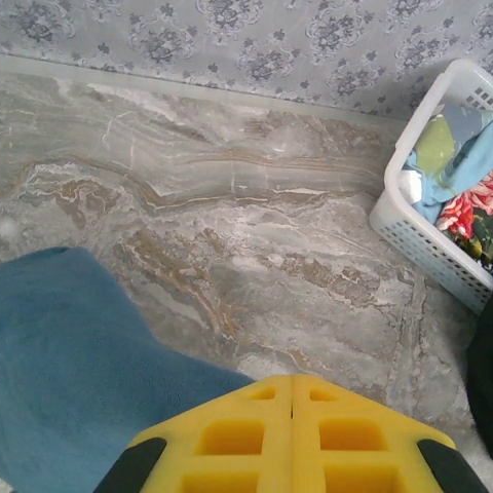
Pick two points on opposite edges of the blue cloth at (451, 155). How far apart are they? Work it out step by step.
True size ≈ 8.5 cm
Endpoints: (425, 129), (478, 182)
Size in the image = √((478 - 425)² + (182 - 129)²) = 75 px
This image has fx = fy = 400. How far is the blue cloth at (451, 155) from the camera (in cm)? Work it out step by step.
Distance = focal length · true size / size in the image = 400 · 8.5 / 75 = 45.3 cm
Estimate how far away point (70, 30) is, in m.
0.391
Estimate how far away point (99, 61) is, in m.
0.426
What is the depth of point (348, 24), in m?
0.422
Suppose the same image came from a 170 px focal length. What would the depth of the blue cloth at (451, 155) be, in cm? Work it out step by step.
Distance = focal length · true size / size in the image = 170 · 8.5 / 75 = 19.3 cm
